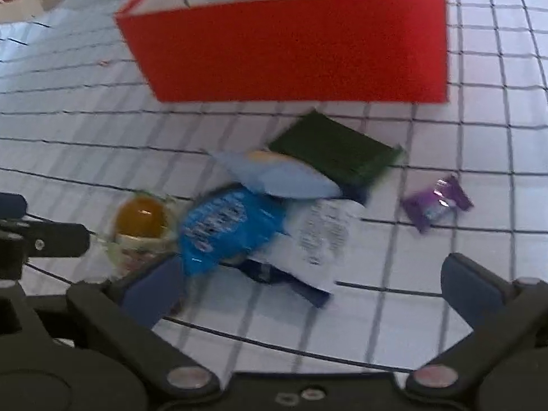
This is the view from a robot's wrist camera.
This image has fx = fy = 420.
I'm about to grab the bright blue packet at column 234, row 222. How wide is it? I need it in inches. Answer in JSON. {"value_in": 1.6}
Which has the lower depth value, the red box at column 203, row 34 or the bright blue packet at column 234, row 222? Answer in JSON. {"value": "bright blue packet"}
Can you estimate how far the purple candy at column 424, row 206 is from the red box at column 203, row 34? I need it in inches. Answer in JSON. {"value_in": 8.4}
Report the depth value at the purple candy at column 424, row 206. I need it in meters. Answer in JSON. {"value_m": 0.266}
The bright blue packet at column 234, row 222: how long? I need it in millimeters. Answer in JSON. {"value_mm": 67}
